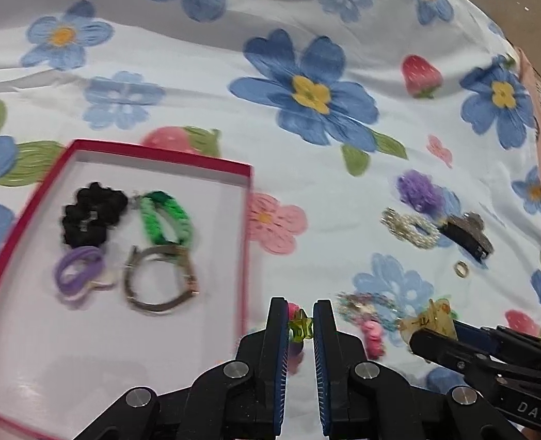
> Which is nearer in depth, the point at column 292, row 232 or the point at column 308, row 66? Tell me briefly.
The point at column 292, row 232 is nearer.
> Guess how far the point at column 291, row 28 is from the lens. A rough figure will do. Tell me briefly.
Maybe 48 cm.
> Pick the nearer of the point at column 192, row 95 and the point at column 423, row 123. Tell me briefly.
The closer one is the point at column 192, row 95.
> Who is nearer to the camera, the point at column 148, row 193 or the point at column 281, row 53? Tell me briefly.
The point at column 148, row 193 sits closer.
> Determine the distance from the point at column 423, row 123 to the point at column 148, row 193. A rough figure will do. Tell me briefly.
Roughly 59 cm in a straight line.
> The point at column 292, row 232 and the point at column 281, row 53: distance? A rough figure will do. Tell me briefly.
35 cm
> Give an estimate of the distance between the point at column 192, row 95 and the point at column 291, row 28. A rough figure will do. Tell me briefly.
Approximately 23 cm.
